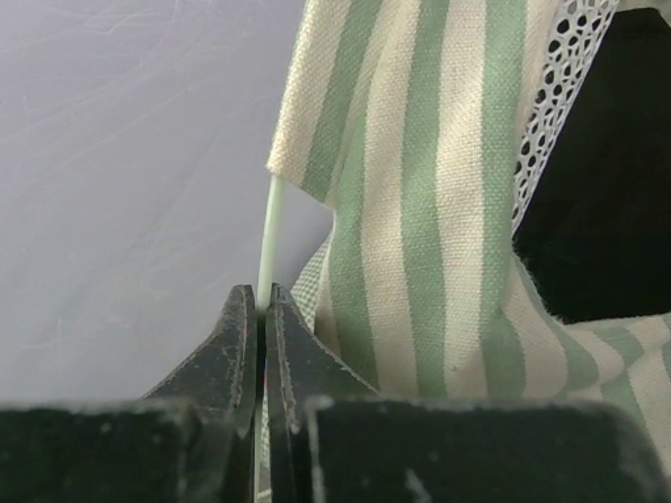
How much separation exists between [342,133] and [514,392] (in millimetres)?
85

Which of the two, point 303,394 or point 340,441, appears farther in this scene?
point 303,394

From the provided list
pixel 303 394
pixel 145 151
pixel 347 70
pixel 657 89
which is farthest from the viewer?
pixel 145 151

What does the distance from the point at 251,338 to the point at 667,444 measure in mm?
132

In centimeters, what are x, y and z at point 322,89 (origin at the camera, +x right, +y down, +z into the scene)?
(-0.3, -3.5, 12.3)

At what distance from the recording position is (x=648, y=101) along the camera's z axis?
13.56 inches

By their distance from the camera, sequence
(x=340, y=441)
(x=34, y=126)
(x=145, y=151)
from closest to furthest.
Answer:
1. (x=340, y=441)
2. (x=34, y=126)
3. (x=145, y=151)

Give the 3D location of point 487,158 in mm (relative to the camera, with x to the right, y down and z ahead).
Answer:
(35, -22, 136)

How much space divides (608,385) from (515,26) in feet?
0.333

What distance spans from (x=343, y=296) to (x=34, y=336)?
46.2 centimetres

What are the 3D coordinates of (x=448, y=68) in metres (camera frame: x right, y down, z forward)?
(0.026, -0.043, 0.135)

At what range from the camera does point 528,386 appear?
6.35 inches

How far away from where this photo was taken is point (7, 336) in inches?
19.26

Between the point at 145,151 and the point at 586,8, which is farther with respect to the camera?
the point at 145,151

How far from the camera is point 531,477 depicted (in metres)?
0.034

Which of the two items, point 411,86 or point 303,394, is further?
point 411,86

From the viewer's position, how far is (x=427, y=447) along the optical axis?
1.34 inches

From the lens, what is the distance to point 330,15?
0.386 feet

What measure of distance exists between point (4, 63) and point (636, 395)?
1.559 ft

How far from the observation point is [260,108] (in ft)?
1.835

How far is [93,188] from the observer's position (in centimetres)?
49.3

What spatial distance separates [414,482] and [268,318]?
89 millimetres

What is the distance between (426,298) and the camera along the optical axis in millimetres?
146
